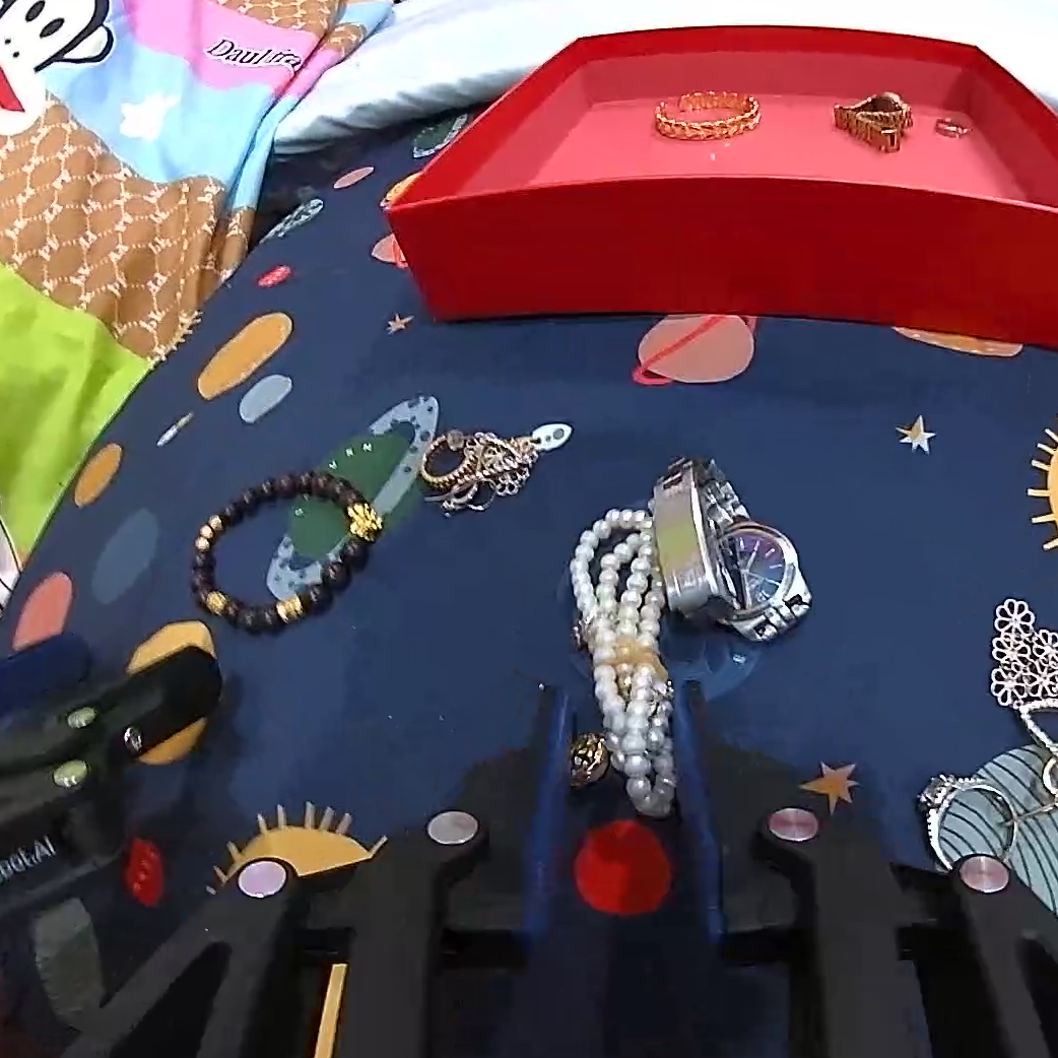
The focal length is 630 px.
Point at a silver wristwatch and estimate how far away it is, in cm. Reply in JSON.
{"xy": [726, 563], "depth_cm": 12.9}
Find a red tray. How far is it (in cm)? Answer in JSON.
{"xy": [772, 257], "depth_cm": 16.1}
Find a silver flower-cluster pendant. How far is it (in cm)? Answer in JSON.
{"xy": [1037, 667], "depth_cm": 11.6}
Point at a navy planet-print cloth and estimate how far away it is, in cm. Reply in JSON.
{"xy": [873, 378], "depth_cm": 16.4}
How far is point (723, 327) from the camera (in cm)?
18.3
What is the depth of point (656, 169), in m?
0.25
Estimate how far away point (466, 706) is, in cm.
13.6
